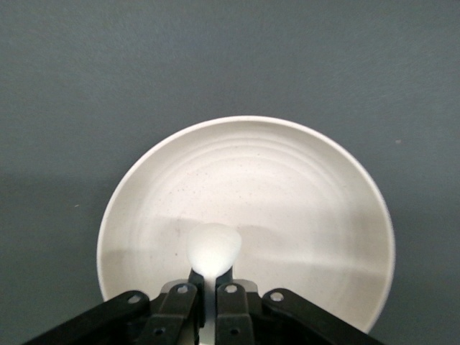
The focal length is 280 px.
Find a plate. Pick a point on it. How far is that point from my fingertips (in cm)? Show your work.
Where the fingertips would meet: at (214, 280), depth ≈ 16.4 cm
Plate: at (307, 211), depth ≈ 20.7 cm
Ahead = object depth - fingertip depth = 20.7 - 16.4 = 4.3 cm
Right of the fingertips ≈ 6.6 cm
Down from the fingertips ≈ -3.5 cm
Distance = √(ahead² + right² + down²) = √(4.3² + 6.6² + (-3.5)²) = 8.6 cm
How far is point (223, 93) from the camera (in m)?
0.195
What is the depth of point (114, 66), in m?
0.190
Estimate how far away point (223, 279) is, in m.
0.132
